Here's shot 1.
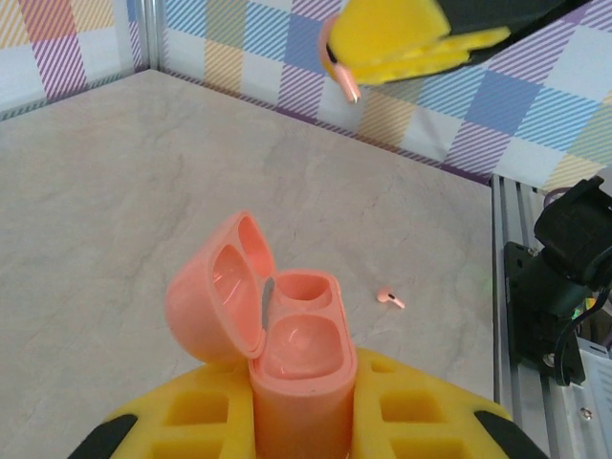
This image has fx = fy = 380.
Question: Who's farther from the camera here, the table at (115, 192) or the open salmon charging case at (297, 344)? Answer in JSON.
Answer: {"result": "table"}

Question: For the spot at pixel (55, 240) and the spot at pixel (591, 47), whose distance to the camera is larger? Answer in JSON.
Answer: {"result": "spot at pixel (591, 47)"}

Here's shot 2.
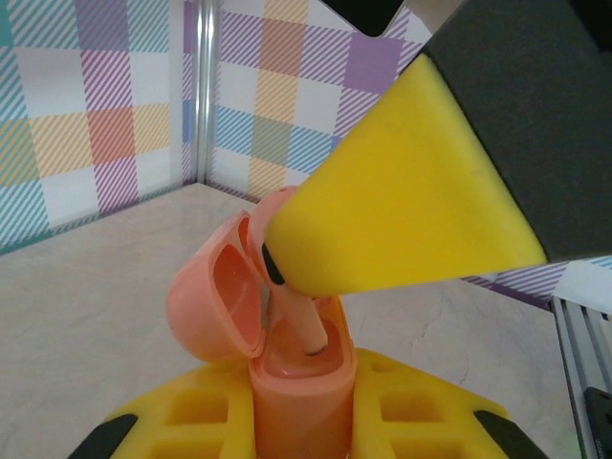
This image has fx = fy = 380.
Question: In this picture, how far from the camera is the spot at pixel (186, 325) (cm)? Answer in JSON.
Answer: {"result_cm": 6.3}

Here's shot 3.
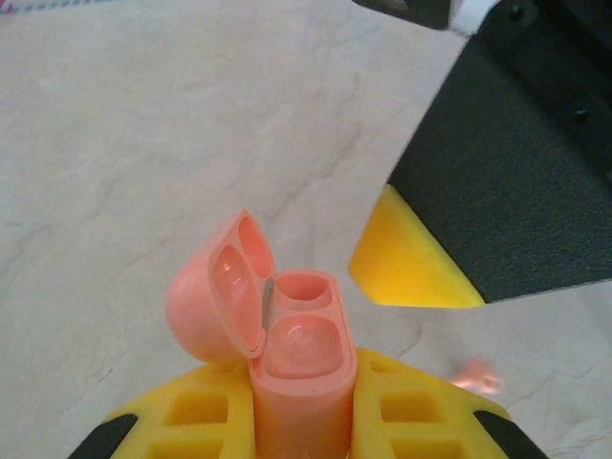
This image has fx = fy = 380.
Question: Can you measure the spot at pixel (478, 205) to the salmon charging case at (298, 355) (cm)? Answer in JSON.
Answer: {"result_cm": 4.9}

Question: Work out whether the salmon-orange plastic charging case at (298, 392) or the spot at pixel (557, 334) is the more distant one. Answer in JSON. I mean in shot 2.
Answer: {"result": "spot at pixel (557, 334)"}

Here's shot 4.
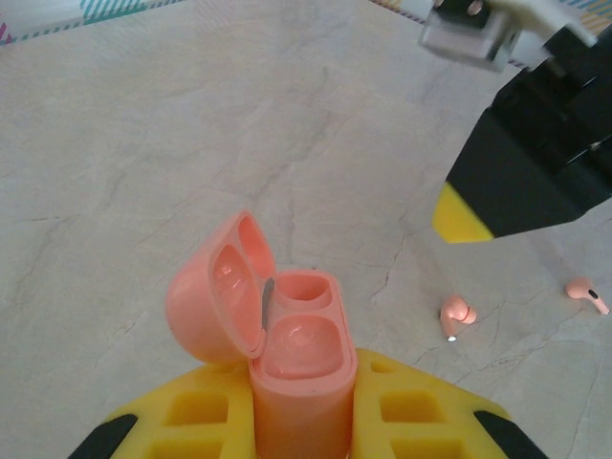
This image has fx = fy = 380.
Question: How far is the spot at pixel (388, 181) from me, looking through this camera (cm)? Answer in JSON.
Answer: {"result_cm": 34.3}

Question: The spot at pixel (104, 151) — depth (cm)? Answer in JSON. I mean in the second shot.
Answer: {"result_cm": 63.1}

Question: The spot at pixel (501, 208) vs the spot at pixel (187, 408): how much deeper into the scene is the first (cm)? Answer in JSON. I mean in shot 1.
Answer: {"result_cm": 53.2}

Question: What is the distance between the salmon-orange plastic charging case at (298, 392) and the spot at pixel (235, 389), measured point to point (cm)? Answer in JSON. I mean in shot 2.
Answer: {"result_cm": 1.2}

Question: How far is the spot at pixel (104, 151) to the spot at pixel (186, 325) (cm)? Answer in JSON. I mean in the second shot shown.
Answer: {"result_cm": 66.5}

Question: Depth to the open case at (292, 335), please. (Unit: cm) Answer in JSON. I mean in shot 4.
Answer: {"result_cm": 8.3}

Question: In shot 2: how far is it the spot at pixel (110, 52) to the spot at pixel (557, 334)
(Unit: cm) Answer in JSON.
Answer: {"result_cm": 80.1}

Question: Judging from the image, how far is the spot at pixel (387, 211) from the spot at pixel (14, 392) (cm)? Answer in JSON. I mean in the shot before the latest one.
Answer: {"result_cm": 19.1}

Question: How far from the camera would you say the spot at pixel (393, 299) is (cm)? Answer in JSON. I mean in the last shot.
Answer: {"result_cm": 26.5}

